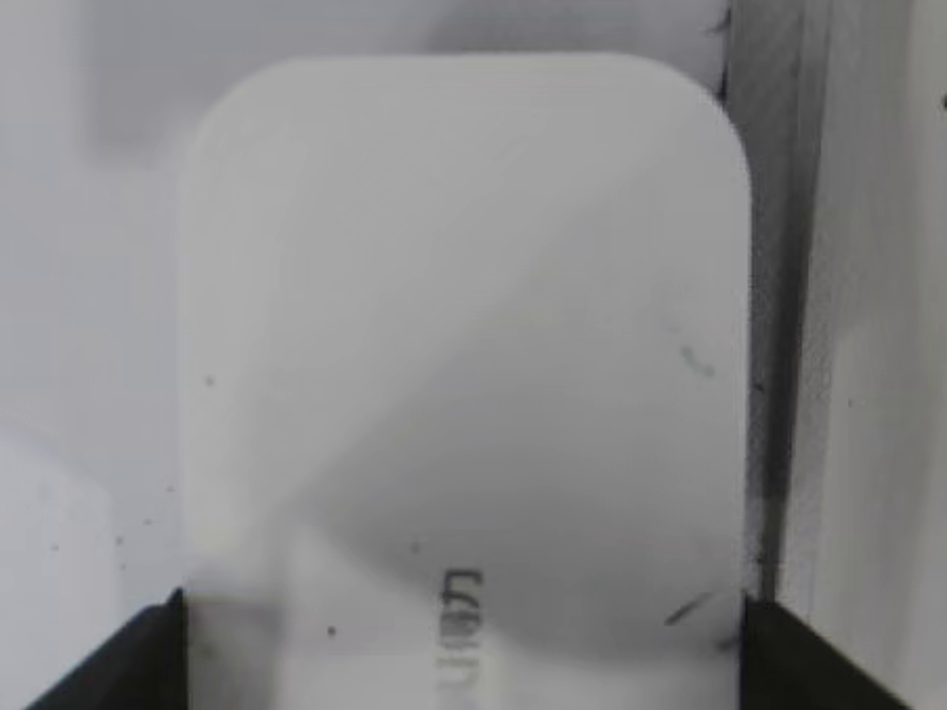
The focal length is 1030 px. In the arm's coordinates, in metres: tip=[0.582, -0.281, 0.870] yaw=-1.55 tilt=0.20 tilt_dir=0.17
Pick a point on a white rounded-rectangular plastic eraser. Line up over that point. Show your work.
White rounded-rectangular plastic eraser: pixel (463, 406)
Spot straight below the gripper: (457, 669)
Offset right in the image ≈ 0.001 m
Offset up in the image ≈ 0.033 m
Image right, in the arm's axes = (cos(yaw), sin(yaw)) = (cos(-1.55), sin(-1.55)) = (0.021, -1.000)
Image up, in the arm's axes = (-sin(yaw), cos(yaw)) = (1.000, 0.021)
Move = offset right × image right + offset up × image up = 0.001 × (0.021, -1.000) + 0.033 × (1.000, 0.021) = (0.033, 0.000) m
Goal = tip + move = (0.582, -0.281) + (0.033, 0.000) = (0.615, -0.281) m
Length of the move = √(0.033² + 0.000²) = 0.033 m
Lined up already (within 0.02 m)? 0.033 ≥ 0.02, so no
